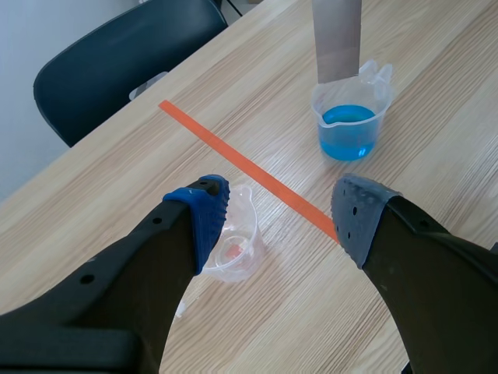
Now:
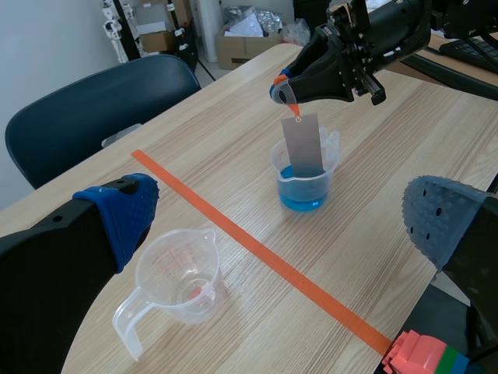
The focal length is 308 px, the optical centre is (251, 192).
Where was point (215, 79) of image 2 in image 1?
[241, 14]
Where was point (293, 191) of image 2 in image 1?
[337, 138]
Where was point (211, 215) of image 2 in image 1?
[246, 168]
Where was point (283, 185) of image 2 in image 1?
[325, 131]
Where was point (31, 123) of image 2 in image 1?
[57, 79]
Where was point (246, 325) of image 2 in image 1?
[287, 283]
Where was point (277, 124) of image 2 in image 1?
[315, 60]
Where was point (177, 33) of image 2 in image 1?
out of view
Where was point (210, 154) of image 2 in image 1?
[242, 101]
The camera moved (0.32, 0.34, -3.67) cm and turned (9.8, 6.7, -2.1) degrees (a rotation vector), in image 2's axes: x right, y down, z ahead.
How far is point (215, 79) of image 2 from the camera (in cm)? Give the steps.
Match in image 1: (241, 14)
Lens distortion: small
Corrected for the turn = (241, 14) rotated by (-9.8, -6.7, 2.1) degrees = (212, 76)
Disparity in x = 212 - 215 = -3 px, too small to triangulate
Estimated depth: about 195.7 cm
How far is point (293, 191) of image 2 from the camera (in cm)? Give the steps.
Match in image 1: (337, 138)
Lens distortion: small
Corrected for the turn = (337, 138) rotated by (-9.8, -6.7, 2.1) degrees = (299, 194)
Disparity in x = 299 - 293 = 6 px, too small to triangulate
Estimated depth: about 42.4 cm
